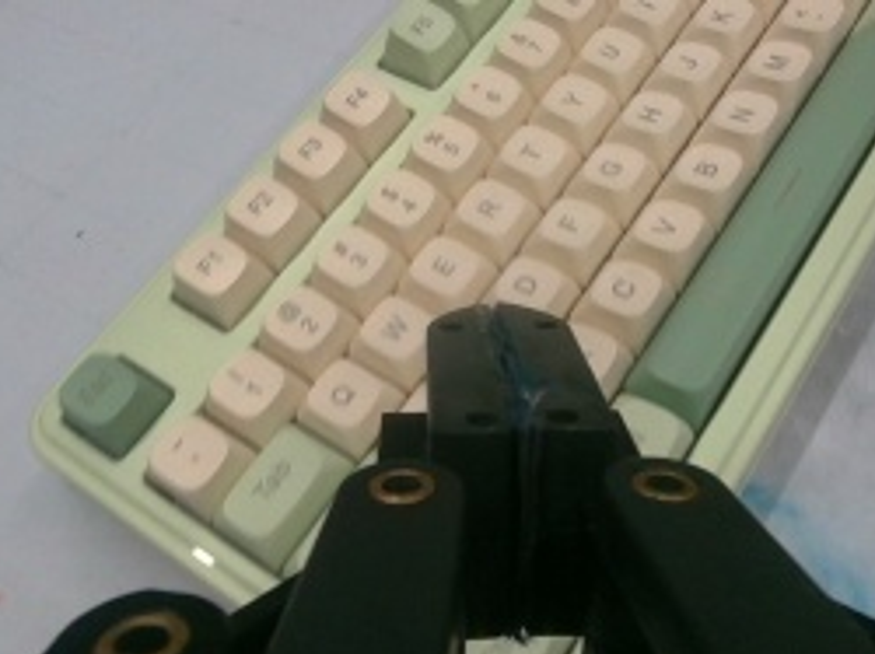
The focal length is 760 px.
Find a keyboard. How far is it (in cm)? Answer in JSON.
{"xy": [624, 166], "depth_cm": 17.7}
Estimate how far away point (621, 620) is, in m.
0.08
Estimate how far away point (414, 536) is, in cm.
7.1
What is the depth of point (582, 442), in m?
0.09
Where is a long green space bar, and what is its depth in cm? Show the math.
Location: (684, 368)
Edge pixels: (761, 179), (823, 218)
Size in pixels = √((823 − 761)² + (218 − 179)²) = 73 px
Actual size ≈ 1.6 cm
Distance = focal length × actual size / size in pixels = 760 × 1.6 / 73 = 16.7 cm
